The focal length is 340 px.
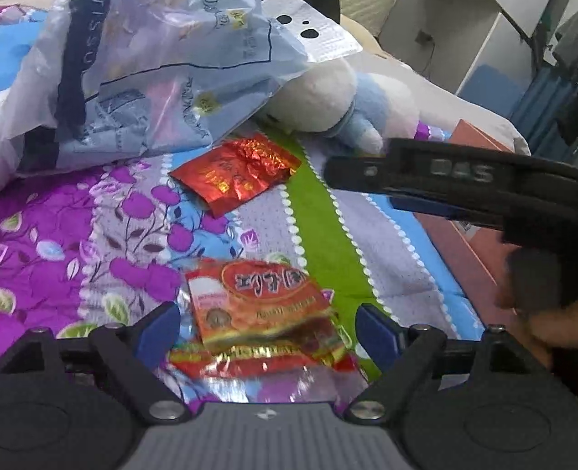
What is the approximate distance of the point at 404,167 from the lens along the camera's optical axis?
0.119m

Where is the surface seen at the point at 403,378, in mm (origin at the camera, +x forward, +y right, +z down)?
(72, 27, 34)

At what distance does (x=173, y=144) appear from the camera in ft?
0.825

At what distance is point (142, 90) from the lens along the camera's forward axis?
23.3cm

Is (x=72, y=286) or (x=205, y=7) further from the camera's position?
(x=205, y=7)

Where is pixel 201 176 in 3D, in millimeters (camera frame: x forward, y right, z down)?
(239, -63, -43)

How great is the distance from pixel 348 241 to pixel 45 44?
0.240 meters

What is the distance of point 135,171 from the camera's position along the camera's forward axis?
21.7 centimetres

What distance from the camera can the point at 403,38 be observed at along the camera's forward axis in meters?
1.865

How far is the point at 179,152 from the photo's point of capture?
0.259 meters

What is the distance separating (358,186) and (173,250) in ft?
0.366

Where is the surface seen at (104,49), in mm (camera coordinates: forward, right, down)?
(159, -108, -110)

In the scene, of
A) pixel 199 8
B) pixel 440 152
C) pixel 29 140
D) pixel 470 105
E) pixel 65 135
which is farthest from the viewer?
pixel 470 105

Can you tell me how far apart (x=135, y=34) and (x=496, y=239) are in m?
0.332

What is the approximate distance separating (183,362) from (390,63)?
98.4 cm

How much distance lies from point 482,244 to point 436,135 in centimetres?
31.1

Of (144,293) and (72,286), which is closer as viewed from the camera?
(72,286)

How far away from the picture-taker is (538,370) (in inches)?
2.66

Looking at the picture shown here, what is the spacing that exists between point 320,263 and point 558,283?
154mm

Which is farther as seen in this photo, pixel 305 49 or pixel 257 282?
pixel 305 49

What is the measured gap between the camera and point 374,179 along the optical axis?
0.127 metres

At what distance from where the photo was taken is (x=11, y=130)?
0.109 m

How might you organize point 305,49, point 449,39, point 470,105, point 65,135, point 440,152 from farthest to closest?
point 449,39 → point 470,105 → point 305,49 → point 65,135 → point 440,152
